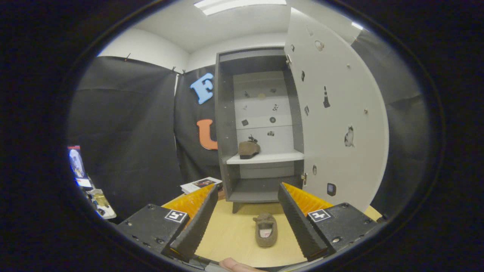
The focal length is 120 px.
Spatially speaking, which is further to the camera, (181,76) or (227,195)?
(181,76)

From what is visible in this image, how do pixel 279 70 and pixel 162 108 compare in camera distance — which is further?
pixel 162 108

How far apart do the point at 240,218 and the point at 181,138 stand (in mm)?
1015

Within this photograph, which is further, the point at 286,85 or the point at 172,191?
the point at 172,191

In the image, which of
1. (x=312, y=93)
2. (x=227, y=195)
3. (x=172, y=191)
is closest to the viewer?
(x=312, y=93)

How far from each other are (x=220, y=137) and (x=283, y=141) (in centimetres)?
40.7

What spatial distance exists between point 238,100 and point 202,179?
2.169 feet

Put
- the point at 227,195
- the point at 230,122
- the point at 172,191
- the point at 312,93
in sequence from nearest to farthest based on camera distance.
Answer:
the point at 312,93 < the point at 227,195 < the point at 230,122 < the point at 172,191

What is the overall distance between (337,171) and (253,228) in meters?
0.444

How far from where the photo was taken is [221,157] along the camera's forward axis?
49.3 centimetres

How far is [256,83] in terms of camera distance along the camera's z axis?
2.451 feet

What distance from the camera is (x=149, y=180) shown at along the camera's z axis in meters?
0.797

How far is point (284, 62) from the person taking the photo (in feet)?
1.787

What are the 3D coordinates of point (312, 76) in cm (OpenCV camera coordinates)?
(19.8, -22.1, 27.9)

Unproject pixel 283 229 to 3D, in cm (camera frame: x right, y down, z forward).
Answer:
(15.8, 42.6, 37.3)

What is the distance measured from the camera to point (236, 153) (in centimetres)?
73.8

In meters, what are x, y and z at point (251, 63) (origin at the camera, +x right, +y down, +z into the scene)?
(0.031, -0.501, 0.570)

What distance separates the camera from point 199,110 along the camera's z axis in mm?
1132

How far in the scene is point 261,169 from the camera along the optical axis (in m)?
0.741

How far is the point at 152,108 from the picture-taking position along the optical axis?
910mm

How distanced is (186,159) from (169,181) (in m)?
0.329

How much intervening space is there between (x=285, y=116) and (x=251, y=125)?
220 millimetres

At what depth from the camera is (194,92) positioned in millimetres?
1143
